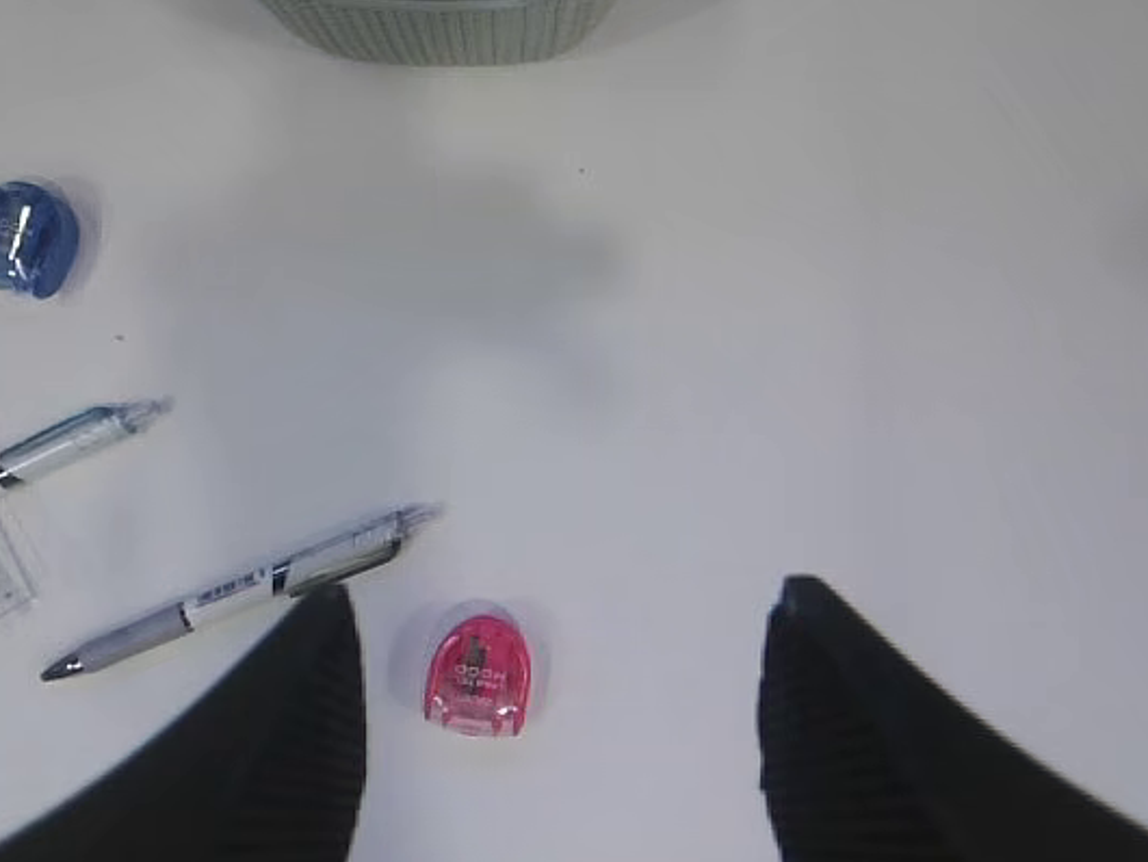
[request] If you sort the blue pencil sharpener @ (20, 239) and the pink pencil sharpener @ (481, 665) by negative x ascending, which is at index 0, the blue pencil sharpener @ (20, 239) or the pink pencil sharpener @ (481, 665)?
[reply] the pink pencil sharpener
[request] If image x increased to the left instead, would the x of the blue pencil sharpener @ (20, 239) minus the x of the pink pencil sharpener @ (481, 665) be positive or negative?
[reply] positive
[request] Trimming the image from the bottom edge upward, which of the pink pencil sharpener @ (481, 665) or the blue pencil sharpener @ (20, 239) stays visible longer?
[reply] the blue pencil sharpener
